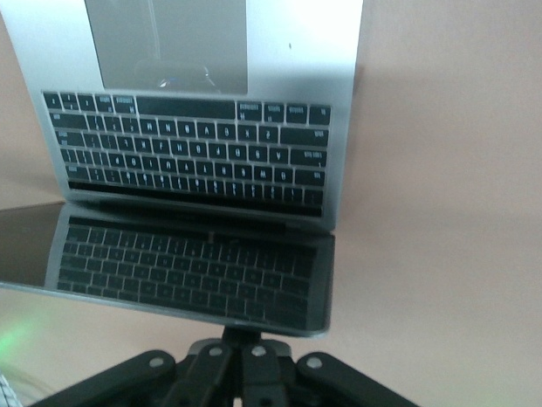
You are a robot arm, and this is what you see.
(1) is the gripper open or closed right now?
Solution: looks closed
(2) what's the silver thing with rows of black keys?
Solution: a laptop
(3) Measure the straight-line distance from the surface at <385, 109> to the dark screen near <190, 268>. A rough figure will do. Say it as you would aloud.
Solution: twenty centimetres
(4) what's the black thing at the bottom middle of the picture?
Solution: the gripper
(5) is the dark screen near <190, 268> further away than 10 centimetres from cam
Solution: yes
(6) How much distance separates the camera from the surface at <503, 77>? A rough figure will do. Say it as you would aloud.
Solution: twenty-four centimetres
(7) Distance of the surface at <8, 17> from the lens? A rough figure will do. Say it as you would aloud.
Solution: twenty-nine centimetres
